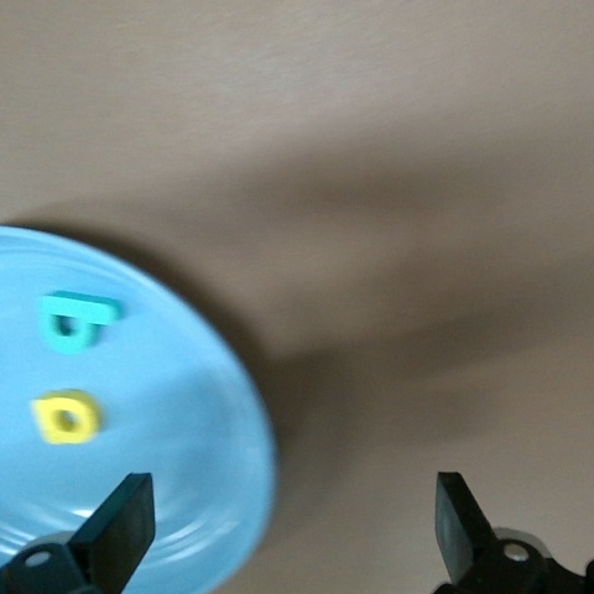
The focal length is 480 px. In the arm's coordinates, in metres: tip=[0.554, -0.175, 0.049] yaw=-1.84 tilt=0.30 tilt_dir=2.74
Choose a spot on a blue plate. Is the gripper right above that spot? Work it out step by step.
Blue plate: at (0, 507)
Where the gripper would land: (307, 398)
Gap right in the picture ≈ -0.151 m
Gap up in the picture ≈ -0.055 m
Picture right, in the arm's axes = (cos(yaw), sin(yaw)) = (cos(-1.84), sin(-1.84)) = (-0.266, -0.964)
Picture up, in the arm's axes = (-sin(yaw), cos(yaw)) = (0.964, -0.266)
Move = gap right × picture right + gap up × picture up = -0.151 × (-0.266, -0.964) + (-0.055) × (0.964, -0.266) = (-0.013, 0.160) m
Goal = tip + move = (0.554, -0.175) + (-0.013, 0.160) = (0.541, -0.015) m
Distance to move = √((-0.013)² + 0.160²) = 0.161 m
Lined up (within 0.02 m)? 0.161 ≥ 0.02, so no
